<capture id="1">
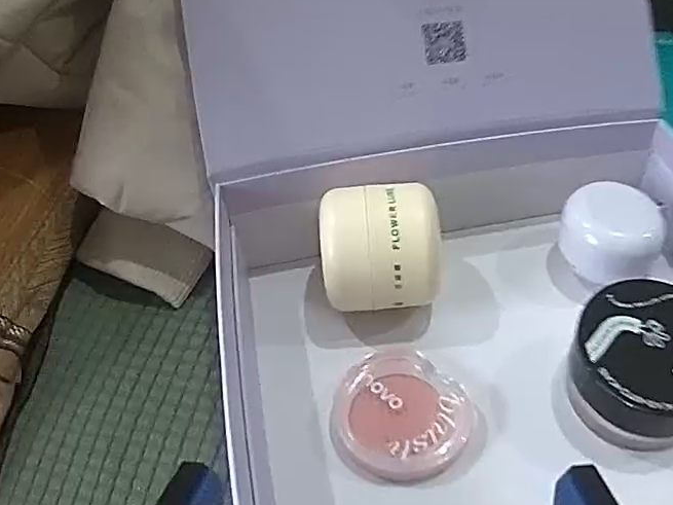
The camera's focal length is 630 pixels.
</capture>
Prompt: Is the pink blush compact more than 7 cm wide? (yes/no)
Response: no

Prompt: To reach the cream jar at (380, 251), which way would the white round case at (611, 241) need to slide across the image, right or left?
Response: left

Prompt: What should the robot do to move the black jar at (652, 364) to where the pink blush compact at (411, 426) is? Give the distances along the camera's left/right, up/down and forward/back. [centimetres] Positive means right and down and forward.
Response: (-9, 2, 1)

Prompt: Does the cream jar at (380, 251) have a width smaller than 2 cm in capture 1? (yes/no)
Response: no

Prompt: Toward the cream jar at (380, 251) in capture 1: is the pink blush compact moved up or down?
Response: up

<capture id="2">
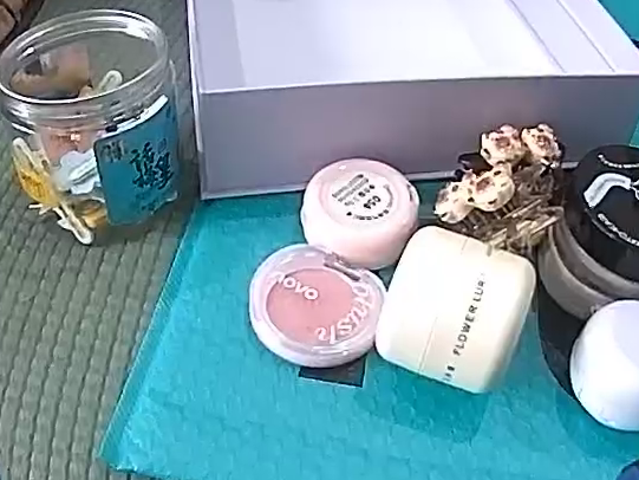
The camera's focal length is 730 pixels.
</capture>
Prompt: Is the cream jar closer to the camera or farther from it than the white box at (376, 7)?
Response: closer

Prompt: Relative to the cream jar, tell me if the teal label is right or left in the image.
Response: left

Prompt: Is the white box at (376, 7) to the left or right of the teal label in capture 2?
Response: right

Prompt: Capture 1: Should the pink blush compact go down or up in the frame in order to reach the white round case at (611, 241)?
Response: up

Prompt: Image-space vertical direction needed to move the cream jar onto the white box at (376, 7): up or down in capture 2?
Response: up

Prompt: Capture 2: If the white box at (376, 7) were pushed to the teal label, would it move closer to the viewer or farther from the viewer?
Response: closer

